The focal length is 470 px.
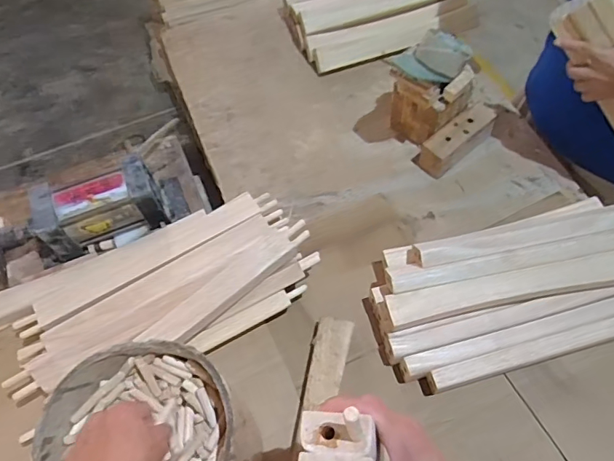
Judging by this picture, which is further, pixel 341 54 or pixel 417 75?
pixel 341 54

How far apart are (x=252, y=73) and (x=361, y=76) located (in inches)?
8.67

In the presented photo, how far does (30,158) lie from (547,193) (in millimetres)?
1845

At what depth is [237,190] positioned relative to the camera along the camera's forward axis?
0.876 meters

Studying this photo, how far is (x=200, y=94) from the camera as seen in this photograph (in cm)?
100.1

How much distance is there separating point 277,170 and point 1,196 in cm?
50.1

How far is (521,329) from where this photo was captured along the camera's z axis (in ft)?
2.148

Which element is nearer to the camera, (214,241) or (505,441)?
(505,441)

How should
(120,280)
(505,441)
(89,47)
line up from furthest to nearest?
(89,47)
(120,280)
(505,441)

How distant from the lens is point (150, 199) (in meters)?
0.788

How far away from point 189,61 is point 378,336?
0.704 meters

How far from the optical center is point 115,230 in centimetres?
80.7

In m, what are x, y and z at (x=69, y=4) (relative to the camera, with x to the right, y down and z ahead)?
(-1.108, -1.053, 2.372)

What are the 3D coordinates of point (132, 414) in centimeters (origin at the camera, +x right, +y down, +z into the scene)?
(-17.3, 18.5, 46.8)

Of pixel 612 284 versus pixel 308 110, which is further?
pixel 308 110

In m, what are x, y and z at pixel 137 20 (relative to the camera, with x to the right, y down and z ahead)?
(-0.720, -0.891, 2.140)

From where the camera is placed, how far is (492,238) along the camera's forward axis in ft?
2.258

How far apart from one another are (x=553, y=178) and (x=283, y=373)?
0.578 meters

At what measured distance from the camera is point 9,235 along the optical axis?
78.1cm

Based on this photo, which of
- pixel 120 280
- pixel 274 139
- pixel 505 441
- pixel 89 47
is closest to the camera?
pixel 505 441

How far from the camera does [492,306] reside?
0.684m

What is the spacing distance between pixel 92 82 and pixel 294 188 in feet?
5.161

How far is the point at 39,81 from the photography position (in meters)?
2.135
